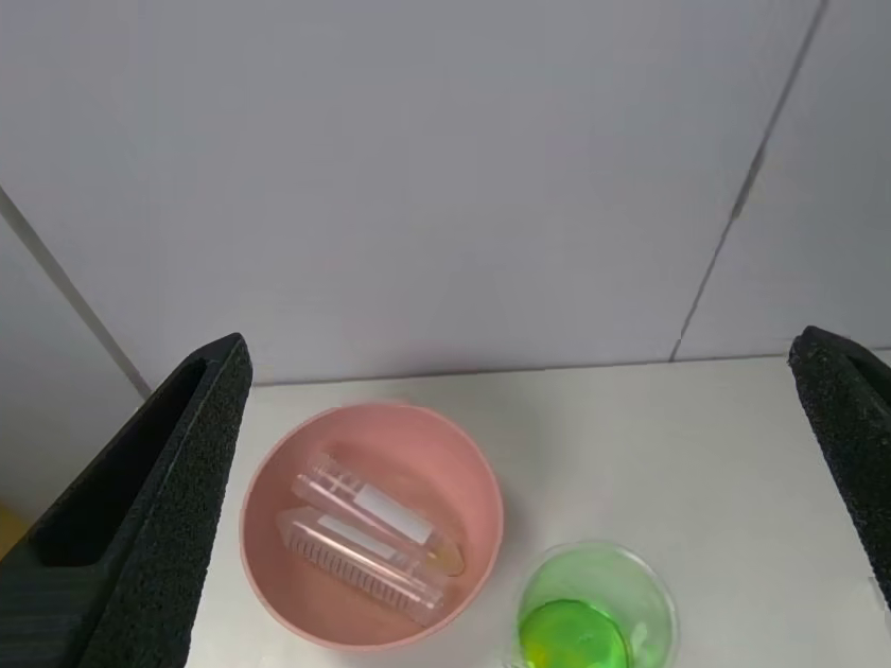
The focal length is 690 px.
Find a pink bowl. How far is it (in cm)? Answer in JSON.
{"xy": [395, 441], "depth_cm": 44.8}
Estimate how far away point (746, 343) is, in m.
0.512
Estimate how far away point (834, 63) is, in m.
0.313
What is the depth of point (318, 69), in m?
0.297
